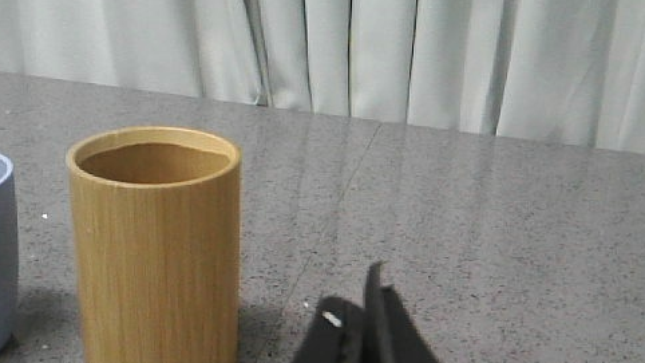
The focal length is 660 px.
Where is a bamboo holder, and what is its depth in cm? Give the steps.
Location: (154, 189)
Edges: (78, 273), (238, 273)
Span in pixels = 238 − 78 = 160 px
Actual span ≈ 7.6 cm
Distance = focal length × actual span ÷ span in pixels = 660 × 7.6 ÷ 160 = 31.4 cm
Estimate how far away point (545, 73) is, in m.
0.752
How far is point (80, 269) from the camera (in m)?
0.319
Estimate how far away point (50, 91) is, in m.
0.824
